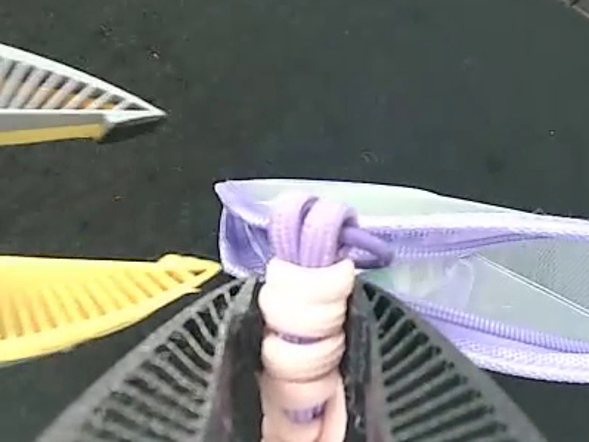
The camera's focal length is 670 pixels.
What distance separates the spot at pixel x=163, y=399 from the camera (inches)? No need to be exact. Digits only.
=> 4
Now find how far the spot at pixel x=298, y=40 is from the spot at pixel x=14, y=194. Report lengths in inches. No need to be exact. Digits only.
=> 7
Depth reading at the spot at pixel x=14, y=194 (inches)? No need to be exact. Digits only.
=> 13
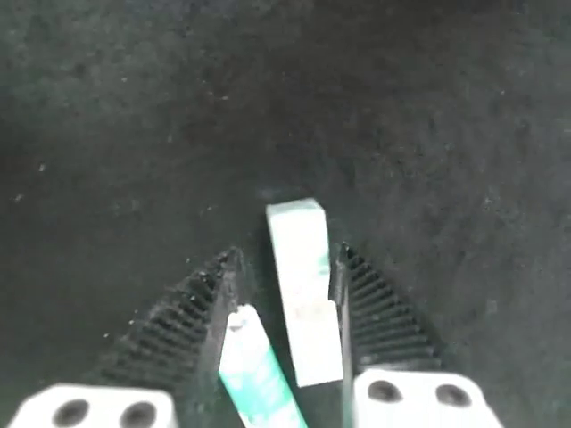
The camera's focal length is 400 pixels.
What distance separates the white eraser at x=302, y=285 from the camera (inches)? No need to be exact. Digits only.
=> 5
Now find how far the white eraser at x=302, y=285 is from the spot at pixel x=102, y=242. Report lengths in inches. No need to be exact. Digits only.
=> 3
Depth reading at the spot at pixel x=54, y=229 (inches)? No need to be exact. Digits only.
=> 5
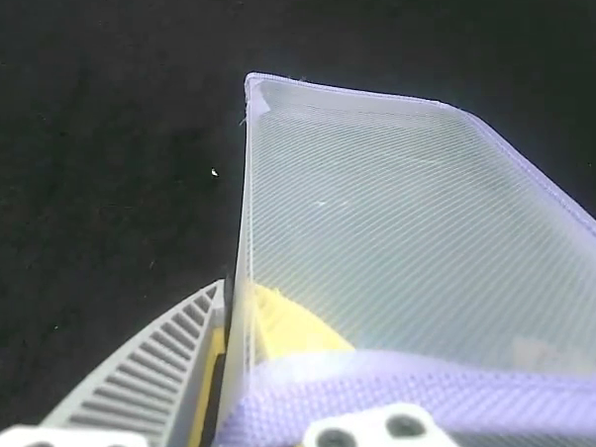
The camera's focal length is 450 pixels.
What distance separates the spot at pixel x=568, y=72 from the camera (inches)? No need to be exact. Digits only.
=> 10
Now find how far the pouch at x=400, y=242 is from the spot at pixel x=405, y=200. Report lengths in inches. No need to be exact. Digits only.
=> 1
Depth reading at the pouch at x=400, y=242 (inches)? No need to be exact. Digits only.
=> 9
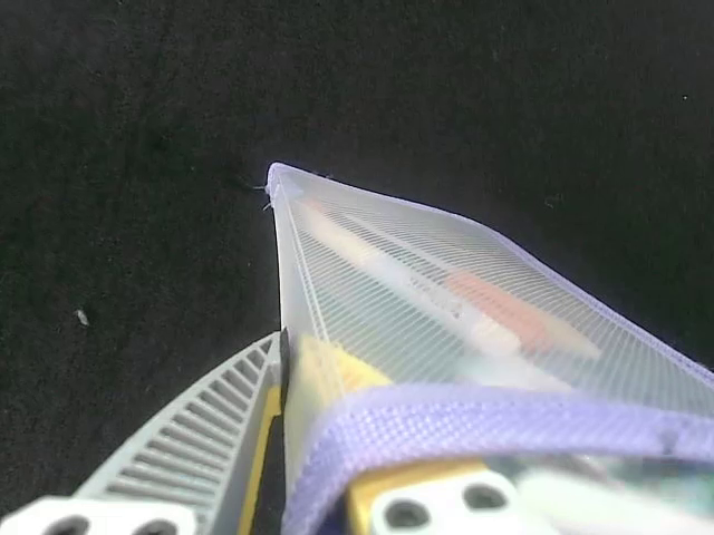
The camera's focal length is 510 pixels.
What distance separates the spot at pixel x=238, y=264 from the camera (inches)? No need to be exact. Digits only.
=> 10
Now find how far the spot at pixel x=694, y=117 is from the spot at pixel x=131, y=112. Report lengths in inches. No need to be exact. Digits only.
=> 13
Depth reading at the spot at pixel x=617, y=83 (inches)? No need to be exact. Digits only.
=> 12
